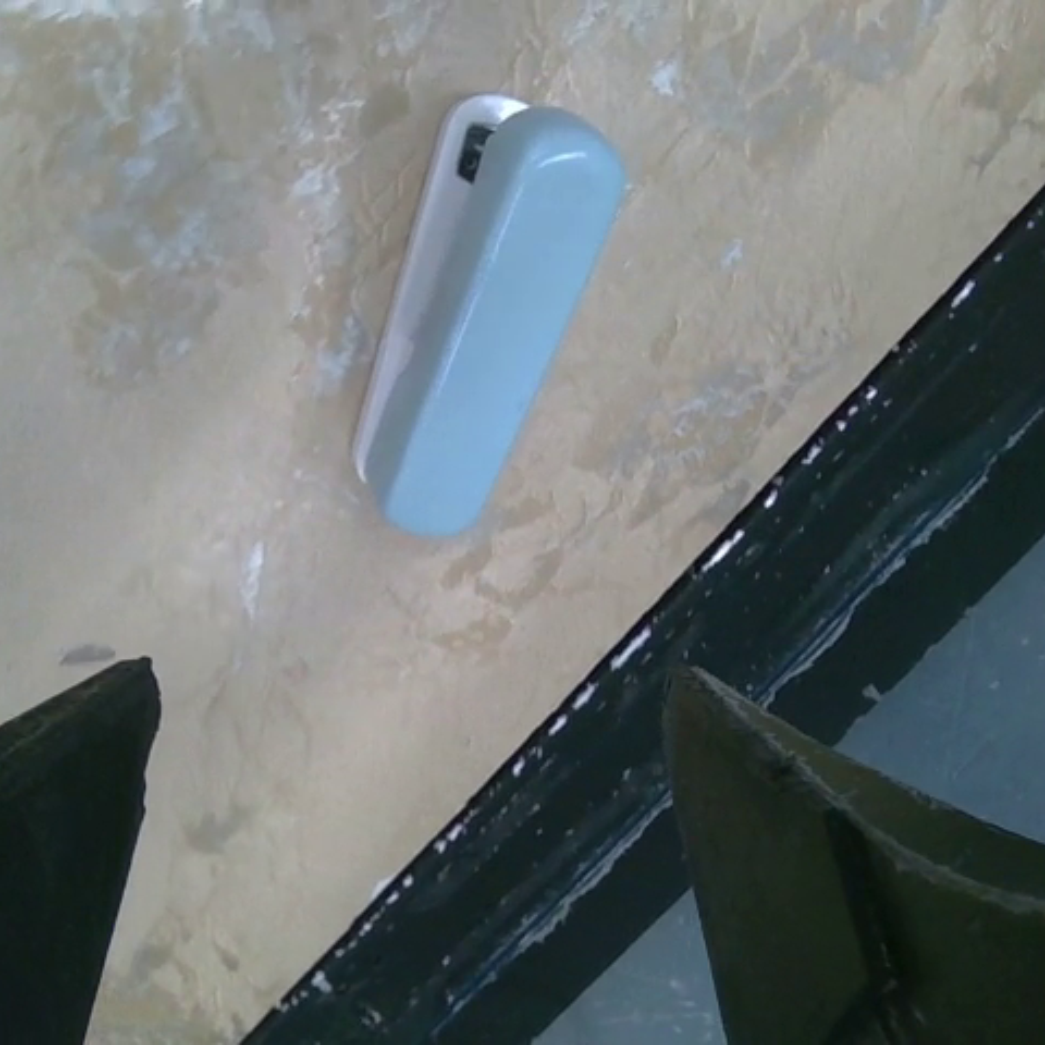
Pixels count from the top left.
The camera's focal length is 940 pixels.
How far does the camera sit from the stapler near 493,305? ~0.205 m
